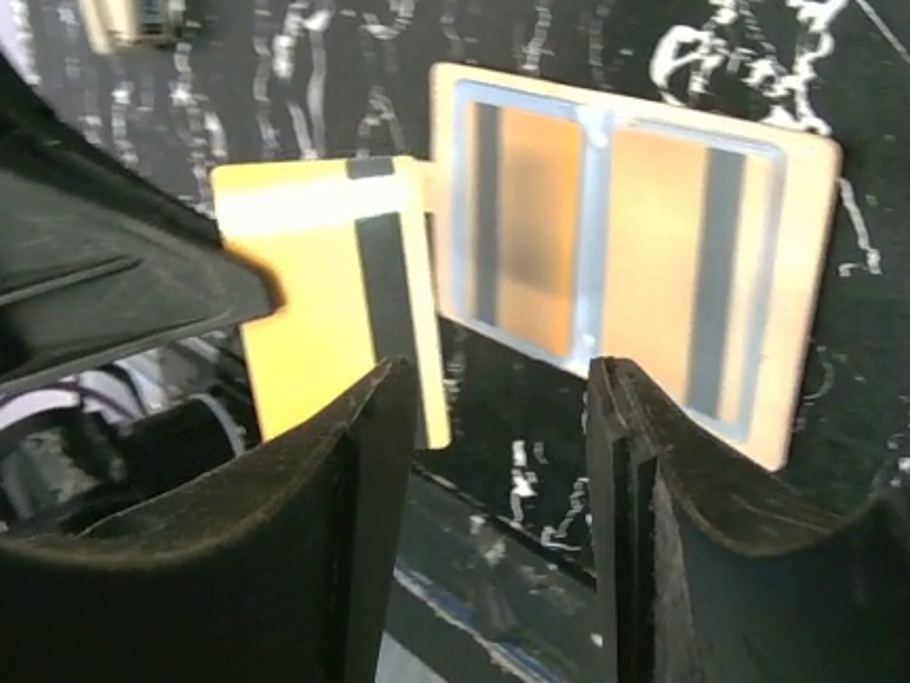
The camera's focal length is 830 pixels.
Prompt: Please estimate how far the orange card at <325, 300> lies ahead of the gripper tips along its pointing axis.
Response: 0.053 metres

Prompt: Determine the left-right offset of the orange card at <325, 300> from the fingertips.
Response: 0.049 metres to the left

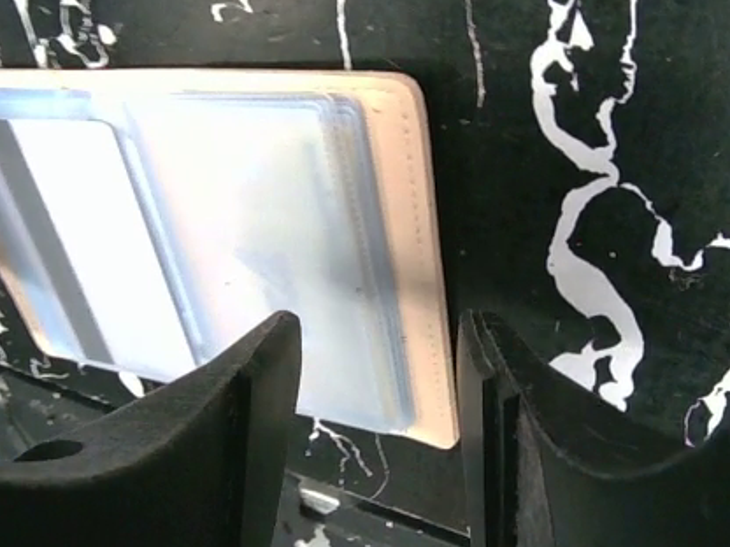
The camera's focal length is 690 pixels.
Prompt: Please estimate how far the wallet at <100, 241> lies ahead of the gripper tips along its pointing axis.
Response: 0.046 metres

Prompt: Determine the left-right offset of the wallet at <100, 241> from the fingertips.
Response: 0.081 metres to the left

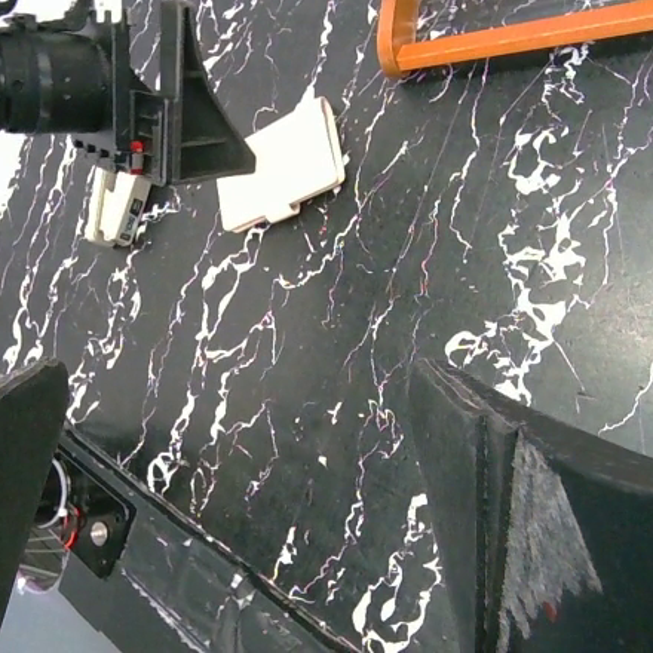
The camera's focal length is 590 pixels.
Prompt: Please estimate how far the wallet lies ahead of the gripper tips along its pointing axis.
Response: 0.276 metres

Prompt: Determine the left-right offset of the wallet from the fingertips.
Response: 0.025 metres to the right

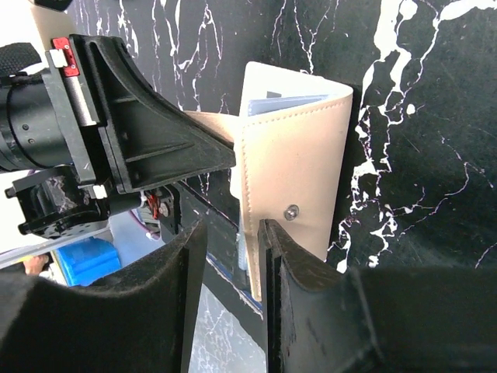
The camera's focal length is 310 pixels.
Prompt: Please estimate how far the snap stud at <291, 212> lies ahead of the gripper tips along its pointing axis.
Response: 0.012 metres

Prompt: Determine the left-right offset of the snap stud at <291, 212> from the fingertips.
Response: 0.031 metres to the right

